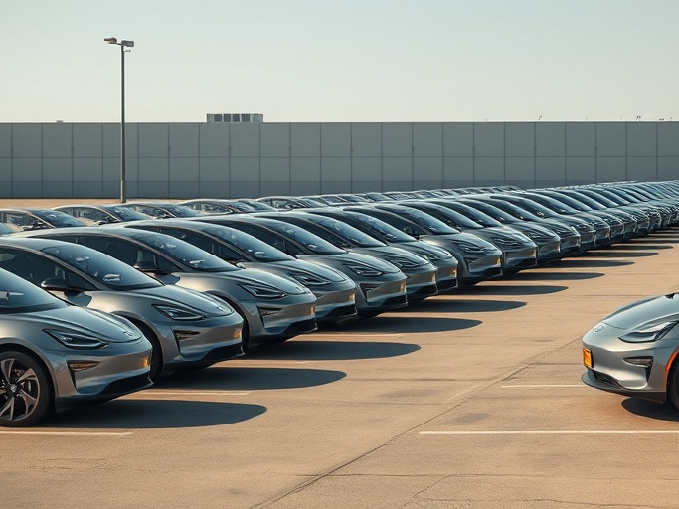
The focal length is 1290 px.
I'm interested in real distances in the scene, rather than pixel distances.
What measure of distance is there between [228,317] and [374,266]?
4687 mm

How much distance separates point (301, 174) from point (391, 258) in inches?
2431

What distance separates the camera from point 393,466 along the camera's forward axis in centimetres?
863

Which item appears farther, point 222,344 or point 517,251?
point 517,251

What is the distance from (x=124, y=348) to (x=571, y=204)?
80.4 feet

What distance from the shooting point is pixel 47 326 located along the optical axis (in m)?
10.4

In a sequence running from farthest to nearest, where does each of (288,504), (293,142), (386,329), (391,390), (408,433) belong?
(293,142)
(386,329)
(391,390)
(408,433)
(288,504)

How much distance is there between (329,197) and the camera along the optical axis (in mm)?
35536

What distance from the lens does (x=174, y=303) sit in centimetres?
1243

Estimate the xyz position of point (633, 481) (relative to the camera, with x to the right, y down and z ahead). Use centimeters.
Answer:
(186, 143, 810)

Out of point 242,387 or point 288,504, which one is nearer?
point 288,504

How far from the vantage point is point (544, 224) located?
27986mm

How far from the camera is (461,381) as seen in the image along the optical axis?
12.4m

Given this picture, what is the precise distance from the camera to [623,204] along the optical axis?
1561 inches

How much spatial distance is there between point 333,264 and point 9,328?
23.5 feet

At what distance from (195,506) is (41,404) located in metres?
3.02

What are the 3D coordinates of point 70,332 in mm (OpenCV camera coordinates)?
(-2191, 635, 10477)

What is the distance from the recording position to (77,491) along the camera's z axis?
8119 millimetres

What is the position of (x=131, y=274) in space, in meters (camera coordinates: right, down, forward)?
(-2.11, 0.21, 13.08)

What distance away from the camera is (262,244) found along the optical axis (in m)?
16.4

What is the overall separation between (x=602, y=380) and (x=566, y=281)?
1351cm

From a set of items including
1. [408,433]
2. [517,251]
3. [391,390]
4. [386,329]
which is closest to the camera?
[408,433]

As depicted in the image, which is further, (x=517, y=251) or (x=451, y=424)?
(x=517, y=251)
